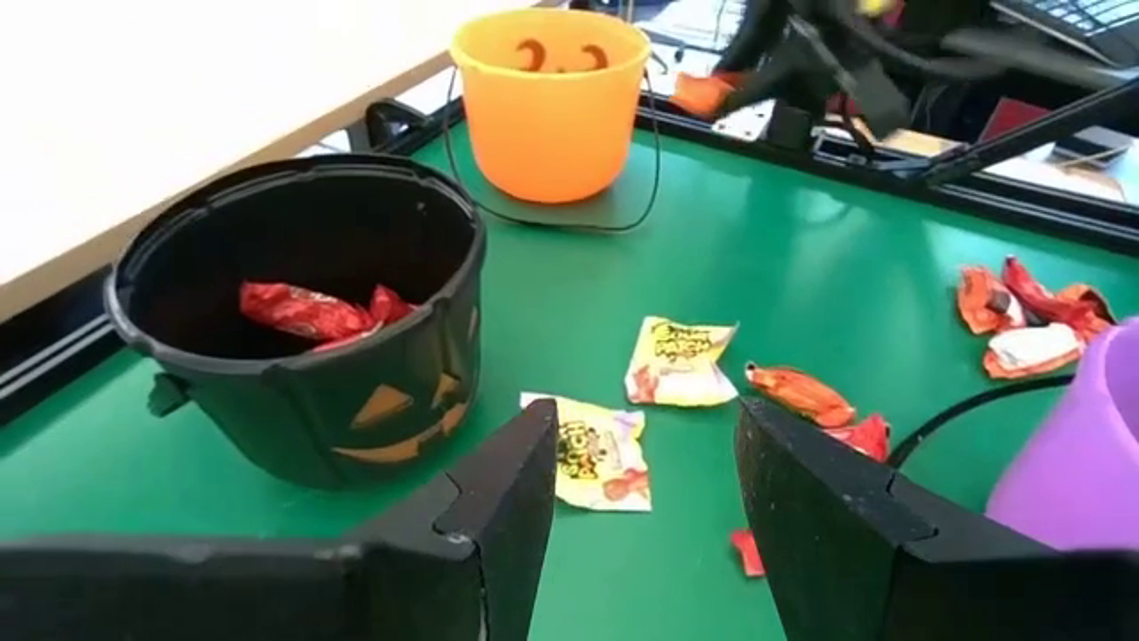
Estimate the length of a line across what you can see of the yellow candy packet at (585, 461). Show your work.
Physical span ≈ 6.3 cm
Opposite edges: (585, 403), (585, 508)
Span in the image = 508 − 403 = 105 px
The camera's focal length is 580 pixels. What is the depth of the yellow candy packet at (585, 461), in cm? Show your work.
Distance from the camera = focal length × physical span / span in the image = 580 × 6.3 / 105 = 34.8 cm
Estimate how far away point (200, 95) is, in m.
0.650
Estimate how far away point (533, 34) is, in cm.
57.4
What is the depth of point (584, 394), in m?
0.393
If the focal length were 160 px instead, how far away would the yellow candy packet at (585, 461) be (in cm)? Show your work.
Distance from the camera = focal length × physical span / span in the image = 160 × 6.3 / 105 = 9.6 cm
